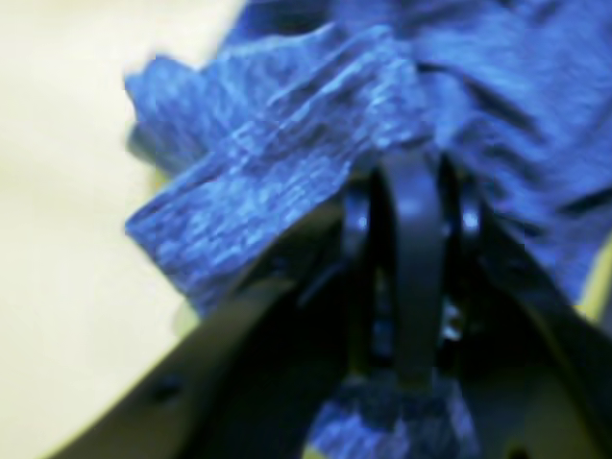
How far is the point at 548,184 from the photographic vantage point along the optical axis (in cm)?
19.2

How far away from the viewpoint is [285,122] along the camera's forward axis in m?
0.142

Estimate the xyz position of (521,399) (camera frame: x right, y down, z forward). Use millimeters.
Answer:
(31, 25, 71)

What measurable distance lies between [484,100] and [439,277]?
12.2 cm

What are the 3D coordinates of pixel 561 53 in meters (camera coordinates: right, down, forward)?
(0.110, -0.077, 0.208)

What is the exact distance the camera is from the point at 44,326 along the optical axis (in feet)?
0.614

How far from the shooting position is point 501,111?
189 mm

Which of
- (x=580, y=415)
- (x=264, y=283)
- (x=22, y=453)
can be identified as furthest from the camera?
(x=22, y=453)

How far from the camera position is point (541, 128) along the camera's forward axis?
0.187 meters

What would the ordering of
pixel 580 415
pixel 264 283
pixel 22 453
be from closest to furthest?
pixel 580 415, pixel 264 283, pixel 22 453

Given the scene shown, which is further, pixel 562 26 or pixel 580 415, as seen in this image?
pixel 562 26

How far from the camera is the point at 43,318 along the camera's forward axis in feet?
0.617

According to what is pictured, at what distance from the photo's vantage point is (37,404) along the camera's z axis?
0.596 ft

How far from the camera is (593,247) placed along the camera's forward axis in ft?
0.685

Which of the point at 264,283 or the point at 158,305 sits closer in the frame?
the point at 264,283

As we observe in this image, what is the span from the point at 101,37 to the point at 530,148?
166mm

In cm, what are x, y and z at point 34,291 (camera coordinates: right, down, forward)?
(-8.6, 2.0, 18.9)

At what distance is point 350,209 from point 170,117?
0.326 feet

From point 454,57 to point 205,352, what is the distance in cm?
16.1

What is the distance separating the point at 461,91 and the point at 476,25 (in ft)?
0.107

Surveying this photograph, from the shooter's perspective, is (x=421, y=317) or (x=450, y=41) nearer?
(x=421, y=317)

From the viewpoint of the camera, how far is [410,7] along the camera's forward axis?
19.5 cm

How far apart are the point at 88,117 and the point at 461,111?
0.134 metres
